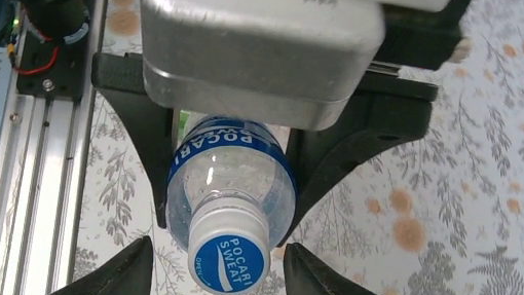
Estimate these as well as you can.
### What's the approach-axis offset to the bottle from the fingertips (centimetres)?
1.7 cm

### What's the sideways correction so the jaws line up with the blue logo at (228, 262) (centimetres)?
right: 0.4 cm

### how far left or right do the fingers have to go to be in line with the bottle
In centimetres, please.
right: 0.5 cm

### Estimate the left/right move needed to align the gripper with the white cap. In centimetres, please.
right: 0.4 cm

